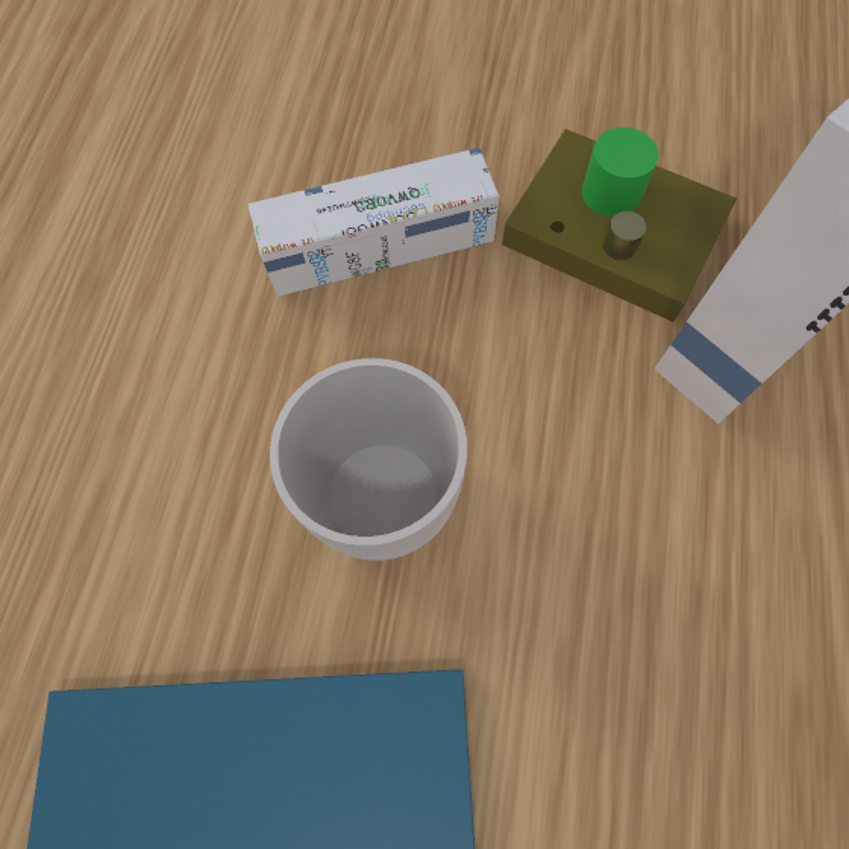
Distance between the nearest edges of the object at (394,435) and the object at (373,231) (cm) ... 7.8
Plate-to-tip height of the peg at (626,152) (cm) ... 2.6
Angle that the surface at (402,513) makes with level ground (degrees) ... 0
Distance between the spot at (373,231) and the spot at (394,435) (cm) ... 9.2
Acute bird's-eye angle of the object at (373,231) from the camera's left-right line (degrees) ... 16
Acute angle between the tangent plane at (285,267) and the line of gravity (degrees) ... 0
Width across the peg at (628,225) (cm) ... 1.6
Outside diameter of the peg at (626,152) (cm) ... 2.9
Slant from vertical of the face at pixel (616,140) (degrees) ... 90
